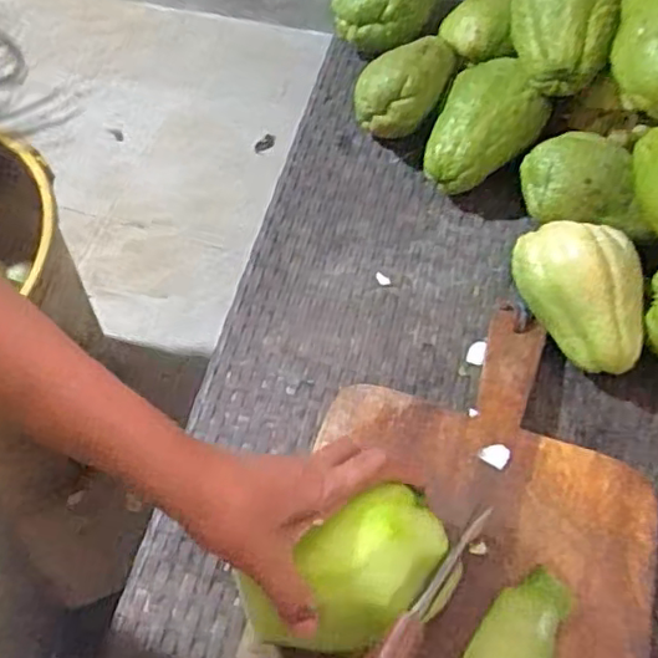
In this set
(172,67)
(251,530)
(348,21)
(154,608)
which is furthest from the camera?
(172,67)

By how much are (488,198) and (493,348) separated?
15.9 cm

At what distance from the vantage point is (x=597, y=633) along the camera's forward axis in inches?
18.47

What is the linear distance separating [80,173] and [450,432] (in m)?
1.295

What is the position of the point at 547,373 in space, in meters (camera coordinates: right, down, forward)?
(0.171, 0.034, 0.586)

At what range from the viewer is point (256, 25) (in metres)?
1.823

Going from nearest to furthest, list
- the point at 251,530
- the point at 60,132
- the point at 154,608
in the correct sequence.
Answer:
the point at 251,530
the point at 154,608
the point at 60,132

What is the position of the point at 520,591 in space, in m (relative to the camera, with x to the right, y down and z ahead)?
(0.118, 0.161, 0.472)

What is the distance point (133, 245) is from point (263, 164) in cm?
34.7

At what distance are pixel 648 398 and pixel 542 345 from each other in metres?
0.087

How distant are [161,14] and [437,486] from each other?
1695 millimetres

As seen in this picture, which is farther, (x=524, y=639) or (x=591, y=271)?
(x=591, y=271)

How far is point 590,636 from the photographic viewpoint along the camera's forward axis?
468 millimetres

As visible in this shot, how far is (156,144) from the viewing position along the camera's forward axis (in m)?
1.652

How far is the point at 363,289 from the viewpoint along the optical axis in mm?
631

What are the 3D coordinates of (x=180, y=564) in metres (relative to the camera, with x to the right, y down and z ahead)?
(-0.104, 0.163, 0.518)

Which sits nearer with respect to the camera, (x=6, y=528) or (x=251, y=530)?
(x=251, y=530)

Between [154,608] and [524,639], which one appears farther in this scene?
[154,608]

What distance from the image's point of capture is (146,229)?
1.532 m

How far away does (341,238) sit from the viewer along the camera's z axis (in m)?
0.653

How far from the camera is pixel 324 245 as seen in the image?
65.2 centimetres

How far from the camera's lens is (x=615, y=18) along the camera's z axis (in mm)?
603

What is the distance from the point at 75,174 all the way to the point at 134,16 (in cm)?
55.4
